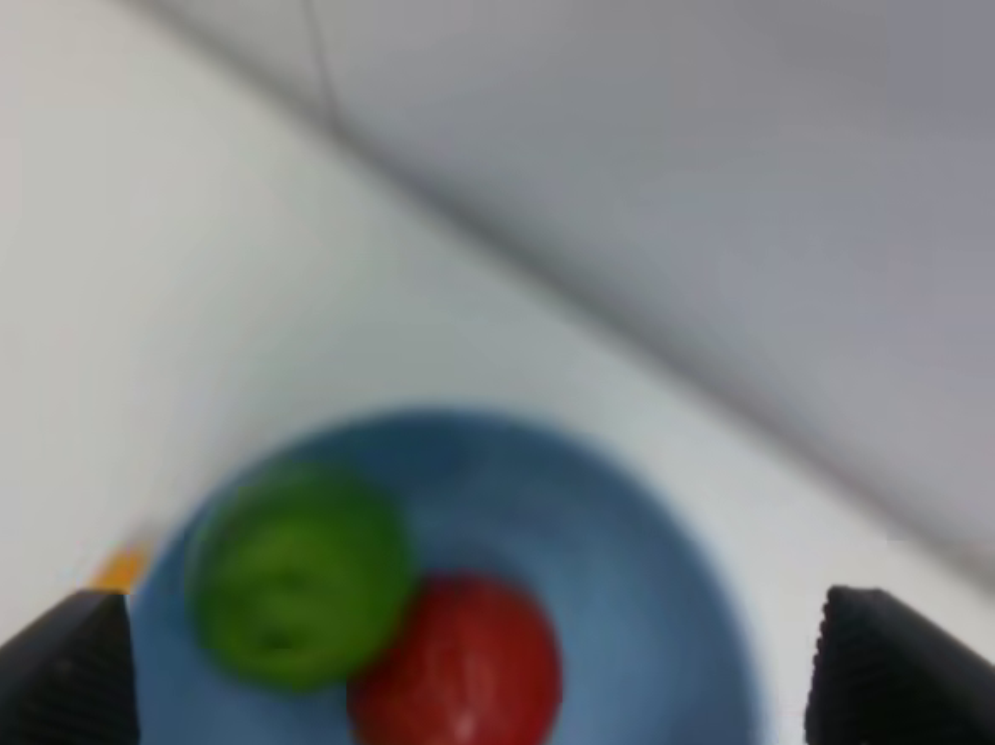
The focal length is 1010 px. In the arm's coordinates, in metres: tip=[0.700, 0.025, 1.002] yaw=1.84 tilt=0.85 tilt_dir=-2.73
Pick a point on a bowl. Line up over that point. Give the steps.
Bowl: pixel (641, 576)
Going straight down, the gripper lands: below the image
Offset right in the image ≈ 0.025 m
Offset up in the image ≈ 0.074 m
Image right, in the arm's axes = (cos(yaw), sin(yaw)) = (cos(1.84), sin(1.84)) = (-0.266, 0.964)
Image up, in the arm's axes = (-sin(yaw), cos(yaw)) = (-0.964, -0.266)
Move = offset right × image right + offset up × image up = 0.025 × (-0.266, 0.964) + 0.074 × (-0.964, -0.266) = (-0.078, 0.004) m
Target = tip + move = (0.700, 0.025) + (-0.078, 0.004) = (0.622, 0.029) m
Distance to move = √((-0.078)² + 0.004²) = 0.078 m
Lined up to begin with (within 0.02 m)? 0.078 ≥ 0.02, so no
